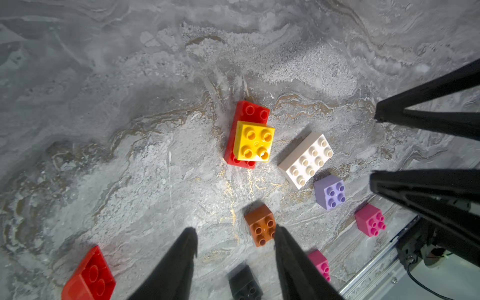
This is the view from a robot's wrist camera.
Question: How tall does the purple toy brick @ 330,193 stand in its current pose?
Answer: 2.3 cm.

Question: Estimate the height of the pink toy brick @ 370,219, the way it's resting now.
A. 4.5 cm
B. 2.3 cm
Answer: B.

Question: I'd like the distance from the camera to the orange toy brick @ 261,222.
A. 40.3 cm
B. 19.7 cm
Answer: B.

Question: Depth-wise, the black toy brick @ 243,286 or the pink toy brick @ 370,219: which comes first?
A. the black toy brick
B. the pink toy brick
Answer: A.

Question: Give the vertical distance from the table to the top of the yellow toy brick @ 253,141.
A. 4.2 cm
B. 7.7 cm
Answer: A.

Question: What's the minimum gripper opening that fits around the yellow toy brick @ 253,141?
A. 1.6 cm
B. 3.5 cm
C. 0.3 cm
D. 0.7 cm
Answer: B.

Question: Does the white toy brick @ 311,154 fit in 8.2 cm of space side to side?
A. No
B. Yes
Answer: B.

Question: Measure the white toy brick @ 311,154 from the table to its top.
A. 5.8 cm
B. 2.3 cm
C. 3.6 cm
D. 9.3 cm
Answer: B.

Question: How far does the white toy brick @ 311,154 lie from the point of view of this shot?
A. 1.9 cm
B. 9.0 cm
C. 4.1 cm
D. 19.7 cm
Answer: D.

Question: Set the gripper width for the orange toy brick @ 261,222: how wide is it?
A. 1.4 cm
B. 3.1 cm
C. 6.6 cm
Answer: B.

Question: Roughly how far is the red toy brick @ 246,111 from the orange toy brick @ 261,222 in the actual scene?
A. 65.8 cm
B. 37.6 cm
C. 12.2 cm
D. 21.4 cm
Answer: C.

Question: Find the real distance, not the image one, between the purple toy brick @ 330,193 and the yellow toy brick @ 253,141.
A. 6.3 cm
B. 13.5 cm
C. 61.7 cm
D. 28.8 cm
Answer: B.

